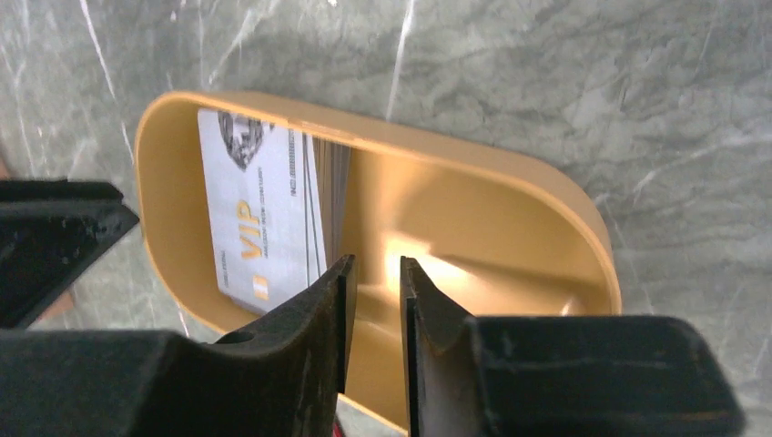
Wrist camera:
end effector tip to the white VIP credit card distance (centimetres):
6.3
